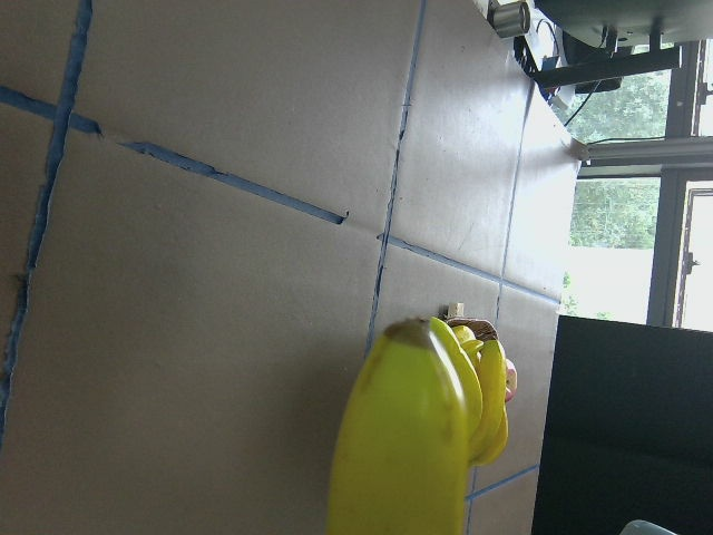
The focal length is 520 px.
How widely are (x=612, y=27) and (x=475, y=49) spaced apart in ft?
1.34

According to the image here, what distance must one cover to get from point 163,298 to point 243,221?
10.3cm

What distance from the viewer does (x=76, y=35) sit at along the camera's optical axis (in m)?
0.35

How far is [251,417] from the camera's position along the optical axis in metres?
0.50

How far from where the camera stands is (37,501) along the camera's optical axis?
0.35 meters

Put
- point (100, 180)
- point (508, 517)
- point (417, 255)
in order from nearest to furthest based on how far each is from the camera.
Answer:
point (100, 180) < point (417, 255) < point (508, 517)

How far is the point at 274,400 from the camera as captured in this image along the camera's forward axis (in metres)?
0.52

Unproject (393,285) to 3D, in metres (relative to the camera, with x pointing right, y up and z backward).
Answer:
(0.048, -0.020, -0.680)

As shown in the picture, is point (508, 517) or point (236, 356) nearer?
point (236, 356)

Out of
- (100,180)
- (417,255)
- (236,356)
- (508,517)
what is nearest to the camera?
(100,180)

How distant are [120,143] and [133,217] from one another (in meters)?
0.06

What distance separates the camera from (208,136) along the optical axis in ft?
1.43

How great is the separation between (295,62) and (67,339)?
1.068ft

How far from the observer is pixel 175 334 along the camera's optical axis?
425 millimetres

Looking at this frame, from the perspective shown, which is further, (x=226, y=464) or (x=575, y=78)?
(x=575, y=78)

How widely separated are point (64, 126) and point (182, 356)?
0.640 feet

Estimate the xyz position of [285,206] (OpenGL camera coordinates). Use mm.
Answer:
(-71, 63, -513)

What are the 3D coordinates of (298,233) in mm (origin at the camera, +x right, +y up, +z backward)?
(-60, 38, -529)

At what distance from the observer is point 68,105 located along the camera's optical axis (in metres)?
0.35

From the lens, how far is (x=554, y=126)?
45.33 inches

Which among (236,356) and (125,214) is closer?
(125,214)

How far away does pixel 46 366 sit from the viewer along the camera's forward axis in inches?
13.69

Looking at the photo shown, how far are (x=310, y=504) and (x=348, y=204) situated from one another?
1.113 ft
